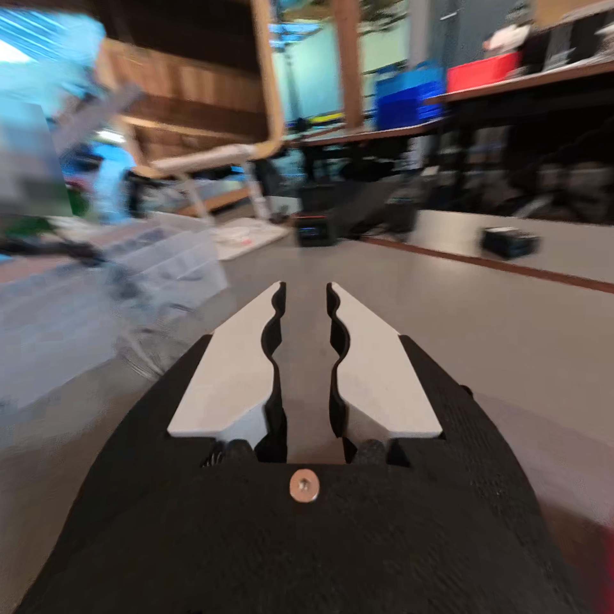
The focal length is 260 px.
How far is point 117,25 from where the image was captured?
43.9 cm

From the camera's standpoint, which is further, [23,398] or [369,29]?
[369,29]

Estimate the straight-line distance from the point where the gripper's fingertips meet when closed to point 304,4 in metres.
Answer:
6.07

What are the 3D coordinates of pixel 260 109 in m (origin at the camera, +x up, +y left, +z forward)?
(0.333, 0.079, 0.435)

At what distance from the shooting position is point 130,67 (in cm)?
45.9

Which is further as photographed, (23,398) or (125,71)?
(125,71)

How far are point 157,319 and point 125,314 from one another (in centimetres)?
3.9

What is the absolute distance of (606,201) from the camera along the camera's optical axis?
1.61 meters

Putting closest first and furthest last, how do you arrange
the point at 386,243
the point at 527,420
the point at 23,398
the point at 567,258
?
the point at 527,420, the point at 23,398, the point at 567,258, the point at 386,243

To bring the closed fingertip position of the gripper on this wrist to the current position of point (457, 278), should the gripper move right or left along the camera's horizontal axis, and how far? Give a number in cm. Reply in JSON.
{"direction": "right", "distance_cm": 18.5}

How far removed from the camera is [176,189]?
1.03m

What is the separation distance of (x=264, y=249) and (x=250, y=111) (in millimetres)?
231

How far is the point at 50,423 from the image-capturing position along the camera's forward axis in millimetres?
253

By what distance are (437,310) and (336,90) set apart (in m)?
5.05

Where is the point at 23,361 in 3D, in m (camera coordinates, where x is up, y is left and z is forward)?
(-0.054, 0.282, 0.256)

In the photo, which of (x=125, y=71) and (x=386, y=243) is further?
(x=125, y=71)

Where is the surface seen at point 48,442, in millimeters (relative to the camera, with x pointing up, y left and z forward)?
(-124, 237, 236)

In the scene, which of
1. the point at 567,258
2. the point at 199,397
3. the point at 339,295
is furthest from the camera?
the point at 567,258

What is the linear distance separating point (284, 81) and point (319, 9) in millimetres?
1160

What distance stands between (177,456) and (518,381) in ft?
0.78

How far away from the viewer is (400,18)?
122.20 inches

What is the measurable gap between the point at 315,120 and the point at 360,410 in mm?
5449

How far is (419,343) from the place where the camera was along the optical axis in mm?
244

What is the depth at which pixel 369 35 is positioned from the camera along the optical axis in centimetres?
337.1

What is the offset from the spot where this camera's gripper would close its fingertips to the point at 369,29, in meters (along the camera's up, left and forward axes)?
(3.580, -0.814, 3.184)

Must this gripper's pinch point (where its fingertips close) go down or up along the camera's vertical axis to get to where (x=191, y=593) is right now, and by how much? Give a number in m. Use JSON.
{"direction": "down", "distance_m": 0.056}

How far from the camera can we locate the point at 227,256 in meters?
0.50
